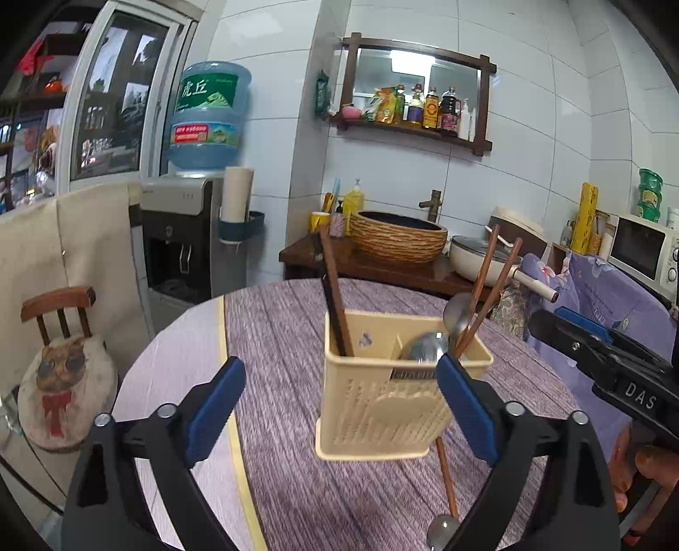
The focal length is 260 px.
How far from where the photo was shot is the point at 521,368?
40.6 centimetres

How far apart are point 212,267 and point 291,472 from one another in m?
0.69

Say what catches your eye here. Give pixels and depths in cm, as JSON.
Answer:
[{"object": "spoon bowl", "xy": [425, 348], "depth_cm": 20.2}, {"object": "cream utensil basket", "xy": [382, 407], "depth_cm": 19.4}, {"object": "loose chopstick", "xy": [446, 479], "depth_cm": 20.9}]

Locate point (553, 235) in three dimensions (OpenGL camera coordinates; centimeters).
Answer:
(114.1, 26.2, -102.9)

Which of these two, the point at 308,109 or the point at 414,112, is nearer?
the point at 308,109

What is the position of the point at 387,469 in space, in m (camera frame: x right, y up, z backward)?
(0.051, -0.200, -0.226)

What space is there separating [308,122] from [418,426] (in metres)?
0.99

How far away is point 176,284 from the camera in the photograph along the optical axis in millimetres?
849

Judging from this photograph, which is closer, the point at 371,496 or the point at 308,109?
the point at 371,496

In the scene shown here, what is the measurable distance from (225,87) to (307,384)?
83.7 centimetres

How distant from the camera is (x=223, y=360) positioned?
34.7 cm

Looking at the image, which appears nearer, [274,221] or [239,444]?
[239,444]

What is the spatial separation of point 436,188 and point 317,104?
0.65 metres

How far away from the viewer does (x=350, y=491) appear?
198mm

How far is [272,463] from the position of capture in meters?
0.22

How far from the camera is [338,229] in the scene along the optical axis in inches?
44.47

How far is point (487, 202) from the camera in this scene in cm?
107.1

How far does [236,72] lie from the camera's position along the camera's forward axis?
1.867ft
